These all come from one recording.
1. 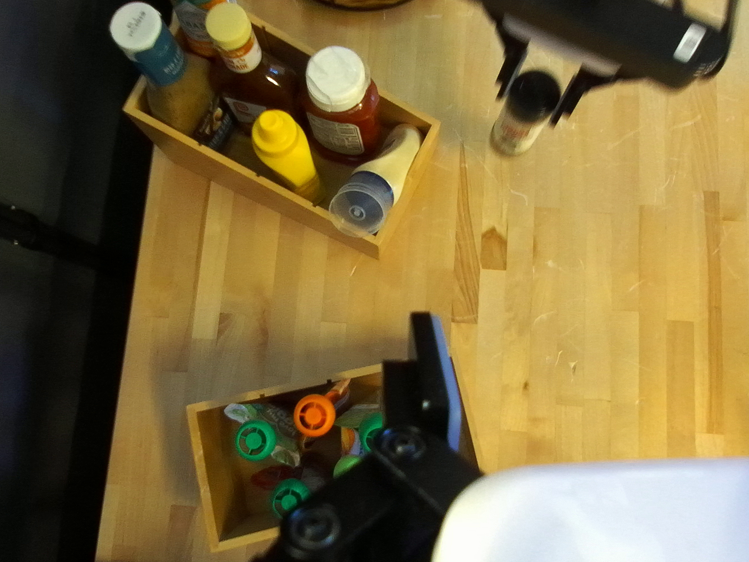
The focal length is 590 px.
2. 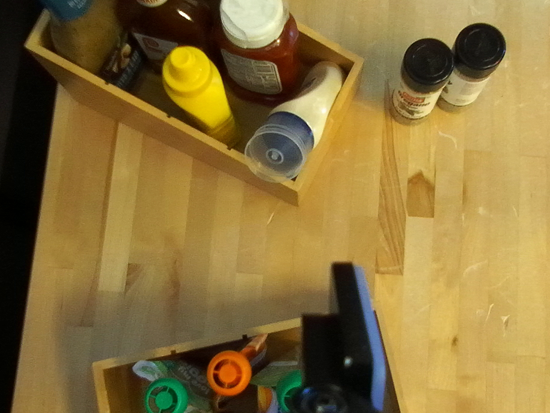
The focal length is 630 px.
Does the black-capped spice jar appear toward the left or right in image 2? Right
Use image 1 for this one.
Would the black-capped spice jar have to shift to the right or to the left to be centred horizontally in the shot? Left
